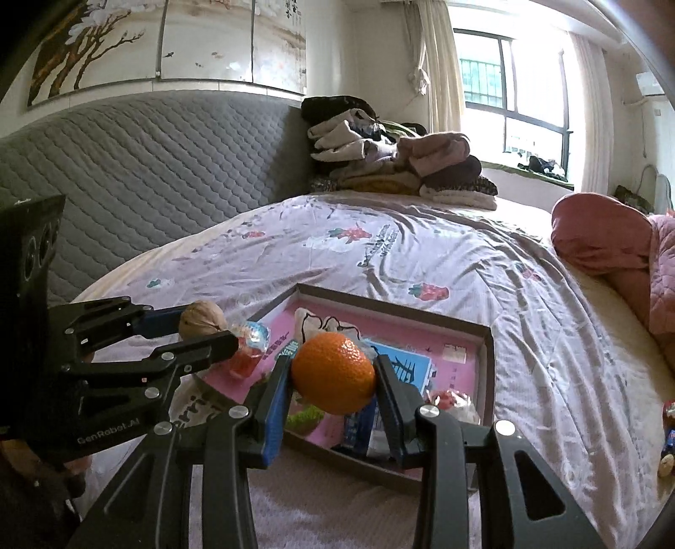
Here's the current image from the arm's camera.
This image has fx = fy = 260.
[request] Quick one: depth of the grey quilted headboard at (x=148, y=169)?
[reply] Estimated at 59.1 cm.
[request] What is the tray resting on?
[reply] The bed
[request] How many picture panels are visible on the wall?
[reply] Three picture panels are visible on the wall.
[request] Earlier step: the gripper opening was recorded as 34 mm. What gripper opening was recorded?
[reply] 34 mm
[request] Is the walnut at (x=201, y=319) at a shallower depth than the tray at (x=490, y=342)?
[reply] yes
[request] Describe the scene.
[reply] A bedroom is seen with a bed covered by a pale patterned sheet, a grey quilted headboard and a bright window. Black gripper jaws hold an orange fruit in front of a pink-bottomed tray of small items, and another gripper on the left holds a walnut. Folded clothes and blankets are piled at the back of the bed.
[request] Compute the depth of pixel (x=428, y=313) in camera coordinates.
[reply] Looks like 33.8 cm.
